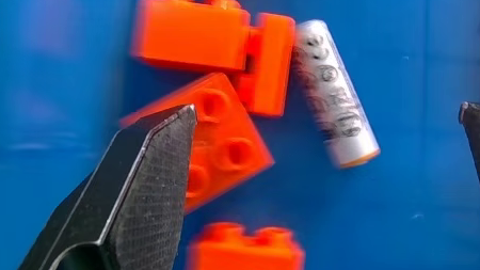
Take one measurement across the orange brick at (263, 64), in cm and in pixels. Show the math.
Physical size ≈ 3.2 cm
Edge pixels: (256, 114), (272, 14)
Size in the image = √((272 - 256)² + (114 - 14)²) = 101 px
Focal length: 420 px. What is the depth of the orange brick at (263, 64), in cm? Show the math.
Depth = focal length × physical size / size in the image = 420 × 3.2 / 101 = 13.3 cm
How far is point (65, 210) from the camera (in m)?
0.062
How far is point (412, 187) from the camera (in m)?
0.145
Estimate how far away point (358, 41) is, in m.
0.150
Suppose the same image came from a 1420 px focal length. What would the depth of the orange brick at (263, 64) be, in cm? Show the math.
Depth = focal length × physical size / size in the image = 1420 × 3.2 / 101 = 45.0 cm
